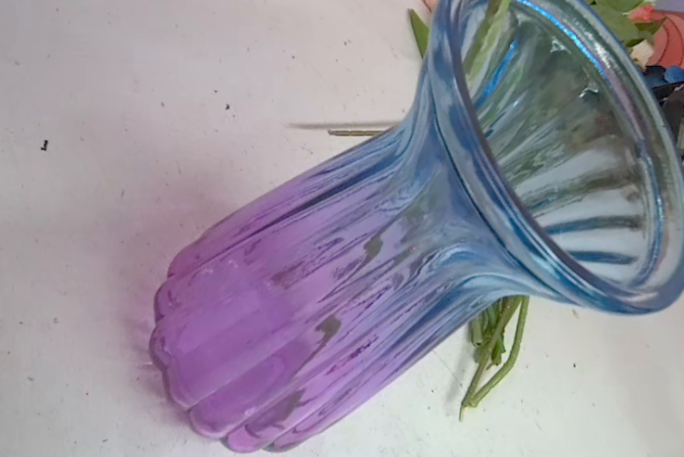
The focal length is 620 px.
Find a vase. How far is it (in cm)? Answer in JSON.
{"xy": [327, 285], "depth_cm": 20.8}
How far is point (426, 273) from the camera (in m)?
0.184
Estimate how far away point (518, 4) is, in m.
0.189
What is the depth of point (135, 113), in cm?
33.5
